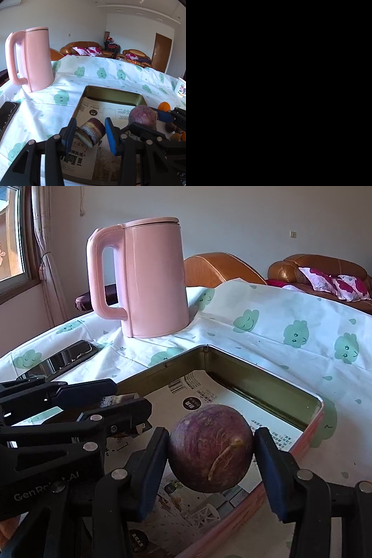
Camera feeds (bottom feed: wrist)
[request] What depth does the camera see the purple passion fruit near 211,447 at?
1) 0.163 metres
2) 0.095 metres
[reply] 2) 0.095 metres
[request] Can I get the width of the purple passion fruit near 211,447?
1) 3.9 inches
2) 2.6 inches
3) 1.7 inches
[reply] 3) 1.7 inches
